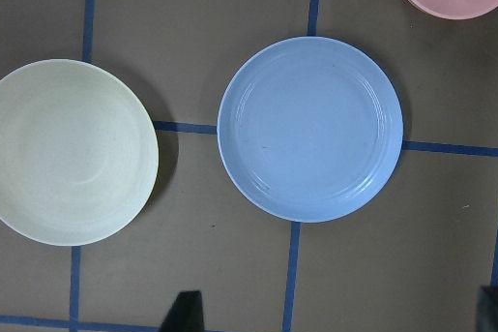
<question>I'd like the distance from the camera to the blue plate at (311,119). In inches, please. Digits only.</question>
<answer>19.9</answer>
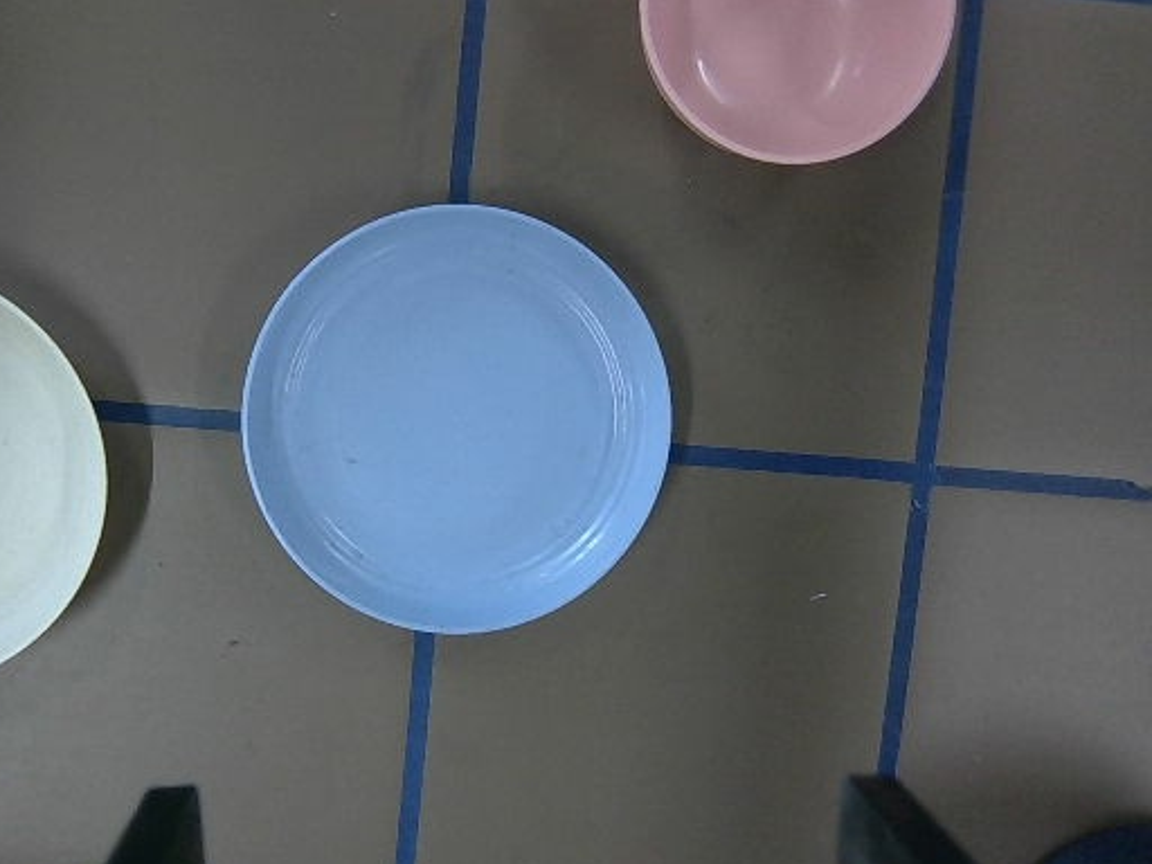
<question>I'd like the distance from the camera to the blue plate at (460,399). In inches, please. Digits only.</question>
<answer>20.0</answer>
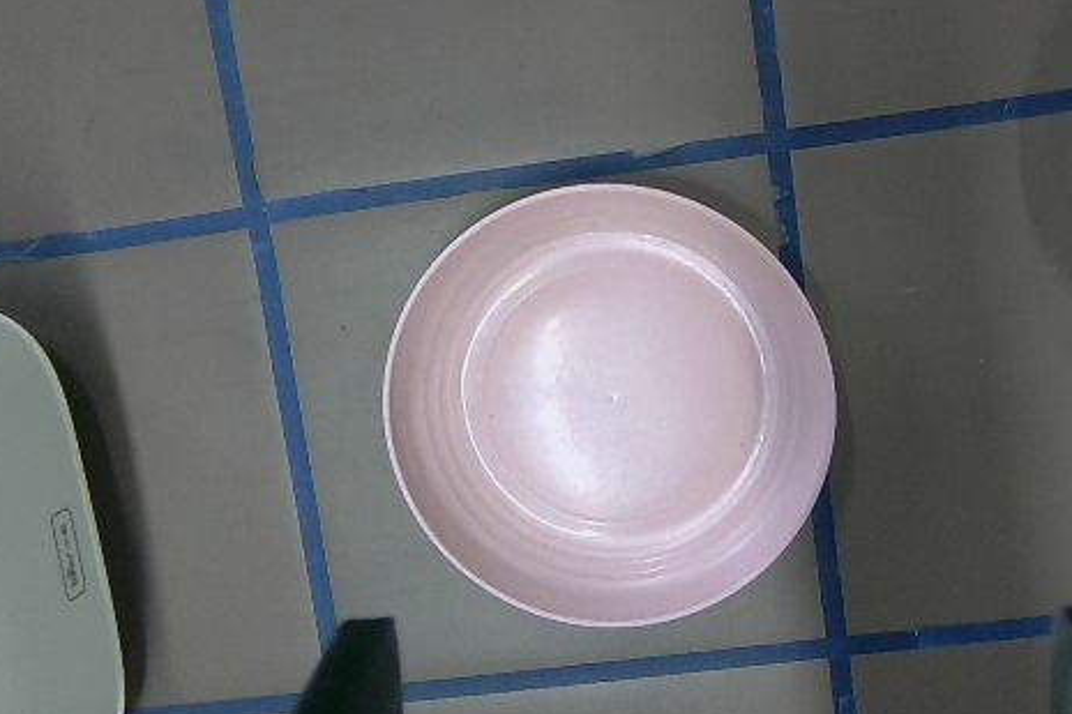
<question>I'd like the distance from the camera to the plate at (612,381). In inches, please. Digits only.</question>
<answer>19.6</answer>
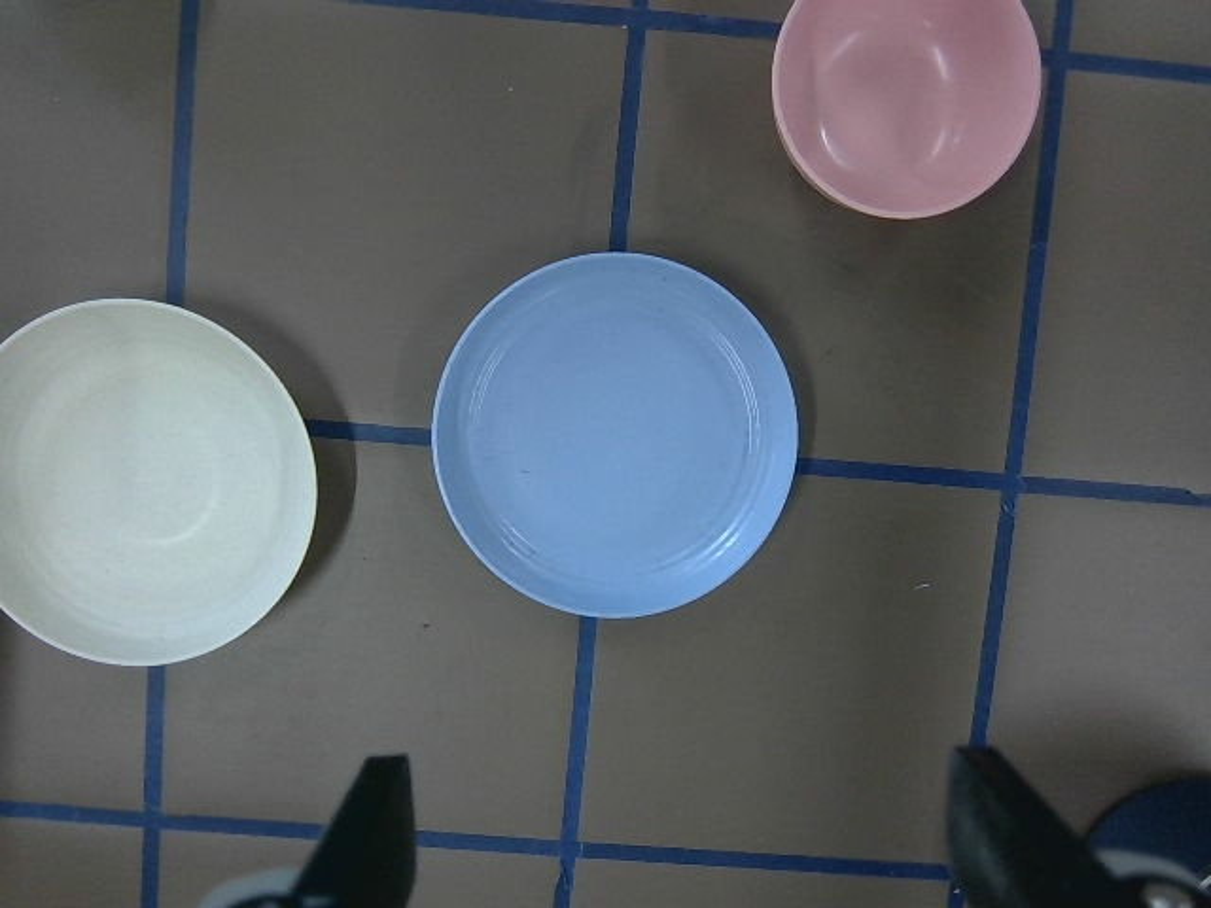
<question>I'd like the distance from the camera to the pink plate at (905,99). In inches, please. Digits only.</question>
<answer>19.1</answer>
